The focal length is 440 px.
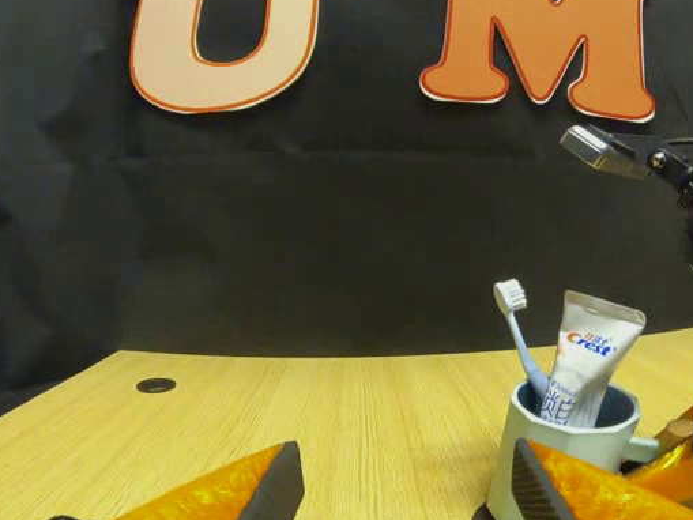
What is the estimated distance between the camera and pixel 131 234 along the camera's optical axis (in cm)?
56.4

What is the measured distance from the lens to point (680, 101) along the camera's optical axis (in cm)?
50.4

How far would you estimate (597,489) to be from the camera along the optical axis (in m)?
0.095

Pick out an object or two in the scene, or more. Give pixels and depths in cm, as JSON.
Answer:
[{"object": "cup", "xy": [601, 445], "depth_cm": 19.8}]

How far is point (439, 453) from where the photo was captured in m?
0.339

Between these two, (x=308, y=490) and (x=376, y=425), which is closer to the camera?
(x=308, y=490)

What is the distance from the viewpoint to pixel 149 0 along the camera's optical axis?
469 millimetres

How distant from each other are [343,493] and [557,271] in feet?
1.563

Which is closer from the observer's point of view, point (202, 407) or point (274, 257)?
point (202, 407)

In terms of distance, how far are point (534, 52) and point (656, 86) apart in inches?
8.85

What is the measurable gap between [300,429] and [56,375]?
508 millimetres

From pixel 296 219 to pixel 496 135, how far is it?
0.294 metres

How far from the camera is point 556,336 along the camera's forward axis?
0.623m

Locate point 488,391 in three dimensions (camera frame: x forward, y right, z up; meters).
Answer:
(0.474, 0.164, -0.178)

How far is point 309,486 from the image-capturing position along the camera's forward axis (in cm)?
29.6

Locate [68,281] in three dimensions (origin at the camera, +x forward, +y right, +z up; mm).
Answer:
(576, -432, -36)

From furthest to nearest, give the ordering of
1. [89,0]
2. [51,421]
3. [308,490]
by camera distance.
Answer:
[89,0] → [51,421] → [308,490]

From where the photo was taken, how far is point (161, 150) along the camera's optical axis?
532mm
